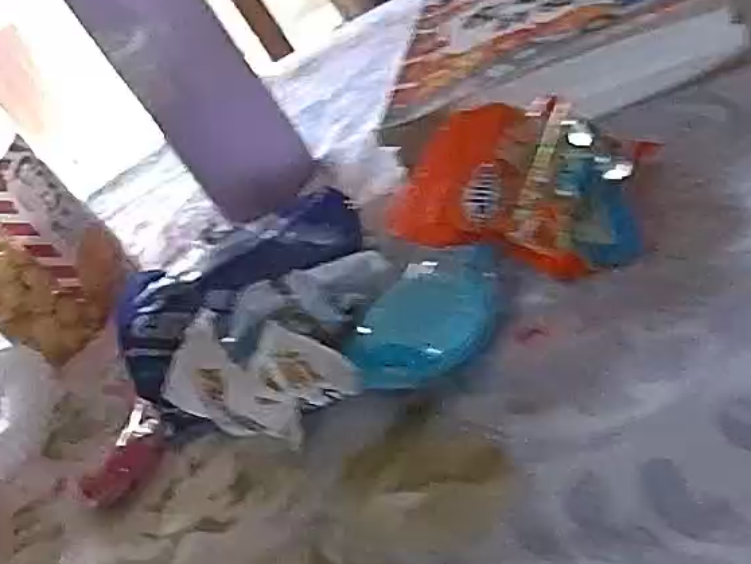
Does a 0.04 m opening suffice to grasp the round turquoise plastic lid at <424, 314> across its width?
No.
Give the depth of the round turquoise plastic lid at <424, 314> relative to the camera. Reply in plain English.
The round turquoise plastic lid at <424, 314> is at a depth of 0.250 m.
